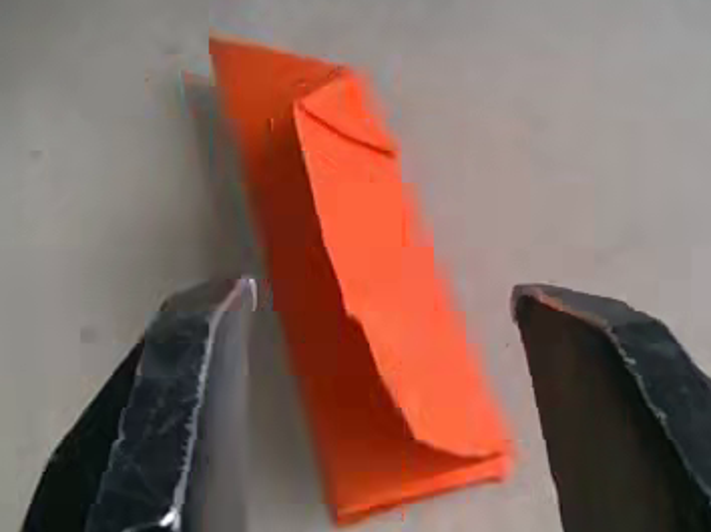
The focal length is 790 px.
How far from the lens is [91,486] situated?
6.3cm

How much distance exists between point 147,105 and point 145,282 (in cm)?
6.8

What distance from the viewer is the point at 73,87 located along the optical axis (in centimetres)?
25.9

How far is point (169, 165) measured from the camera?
0.235m

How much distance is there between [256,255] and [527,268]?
2.84 inches

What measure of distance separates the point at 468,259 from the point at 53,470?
154 millimetres

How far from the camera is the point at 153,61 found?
26.1 cm

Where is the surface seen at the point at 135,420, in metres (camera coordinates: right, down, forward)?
(-0.019, 0.013, 0.068)

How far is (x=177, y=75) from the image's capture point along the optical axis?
25.5 cm

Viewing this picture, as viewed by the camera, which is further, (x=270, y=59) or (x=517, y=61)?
(x=517, y=61)

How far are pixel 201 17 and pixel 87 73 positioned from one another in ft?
0.144

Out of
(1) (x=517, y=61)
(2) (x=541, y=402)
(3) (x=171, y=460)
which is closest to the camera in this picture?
(3) (x=171, y=460)

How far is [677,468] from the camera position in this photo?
0.065 m

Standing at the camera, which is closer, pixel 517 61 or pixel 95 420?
pixel 95 420

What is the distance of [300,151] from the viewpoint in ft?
0.566

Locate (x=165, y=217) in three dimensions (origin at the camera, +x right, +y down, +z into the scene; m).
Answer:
(-0.054, -0.014, 0.224)

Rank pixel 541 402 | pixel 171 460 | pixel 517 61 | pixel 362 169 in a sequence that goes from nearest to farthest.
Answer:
pixel 171 460 < pixel 541 402 < pixel 362 169 < pixel 517 61

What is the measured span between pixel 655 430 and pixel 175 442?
0.040 meters

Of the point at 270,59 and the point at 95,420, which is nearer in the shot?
the point at 95,420

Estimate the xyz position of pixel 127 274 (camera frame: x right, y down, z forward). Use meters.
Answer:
(-0.062, 0.002, 0.216)

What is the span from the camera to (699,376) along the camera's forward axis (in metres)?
0.072

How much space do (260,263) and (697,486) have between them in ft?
0.523

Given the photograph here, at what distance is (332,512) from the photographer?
0.177m
